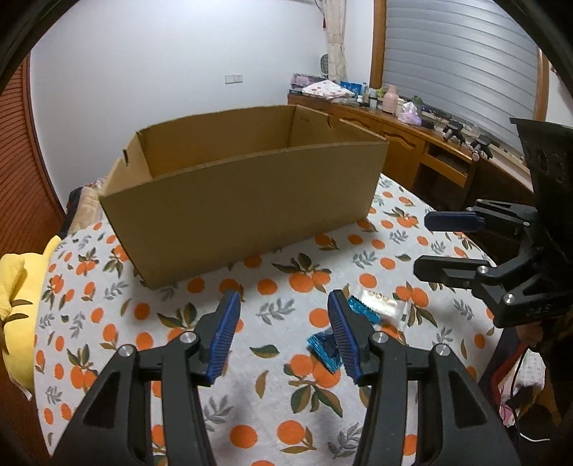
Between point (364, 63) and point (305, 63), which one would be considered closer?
point (364, 63)

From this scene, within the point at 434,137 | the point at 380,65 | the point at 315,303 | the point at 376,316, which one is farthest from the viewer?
the point at 380,65

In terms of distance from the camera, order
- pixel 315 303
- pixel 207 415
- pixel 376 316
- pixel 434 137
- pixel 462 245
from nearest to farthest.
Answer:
1. pixel 207 415
2. pixel 376 316
3. pixel 315 303
4. pixel 462 245
5. pixel 434 137

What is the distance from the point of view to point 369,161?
228mm

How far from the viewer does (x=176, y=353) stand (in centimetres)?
6.4

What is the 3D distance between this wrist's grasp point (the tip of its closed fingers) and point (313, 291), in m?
0.092

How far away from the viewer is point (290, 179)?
195 millimetres

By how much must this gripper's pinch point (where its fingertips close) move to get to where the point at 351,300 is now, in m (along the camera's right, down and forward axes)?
(0.059, 0.021, 0.053)

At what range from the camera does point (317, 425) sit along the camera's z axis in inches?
4.73

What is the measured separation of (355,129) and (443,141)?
1.176 meters

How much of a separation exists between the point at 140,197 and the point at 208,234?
72mm

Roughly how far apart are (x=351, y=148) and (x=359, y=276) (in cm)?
13.6

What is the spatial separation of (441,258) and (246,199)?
157 millimetres

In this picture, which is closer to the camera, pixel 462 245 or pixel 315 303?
pixel 315 303

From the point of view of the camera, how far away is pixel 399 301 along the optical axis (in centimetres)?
19.5

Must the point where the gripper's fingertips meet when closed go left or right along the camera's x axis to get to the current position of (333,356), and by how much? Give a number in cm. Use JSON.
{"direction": "right", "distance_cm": 4.0}

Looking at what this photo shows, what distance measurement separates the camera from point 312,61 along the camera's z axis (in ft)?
5.853

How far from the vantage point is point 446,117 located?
108.5cm

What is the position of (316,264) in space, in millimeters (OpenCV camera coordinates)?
(35, 29, 243)

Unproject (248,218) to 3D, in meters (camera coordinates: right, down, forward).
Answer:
(-0.034, -0.018, 0.204)

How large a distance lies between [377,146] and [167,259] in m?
0.250

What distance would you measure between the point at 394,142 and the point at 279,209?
1350 millimetres

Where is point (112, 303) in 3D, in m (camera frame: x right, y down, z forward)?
(-0.193, 0.073, 0.182)

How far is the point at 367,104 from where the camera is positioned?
146.6 centimetres

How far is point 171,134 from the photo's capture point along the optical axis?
302 mm

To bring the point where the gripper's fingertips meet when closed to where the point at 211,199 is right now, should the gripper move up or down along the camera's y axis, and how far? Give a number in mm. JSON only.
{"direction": "up", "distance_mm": 66}
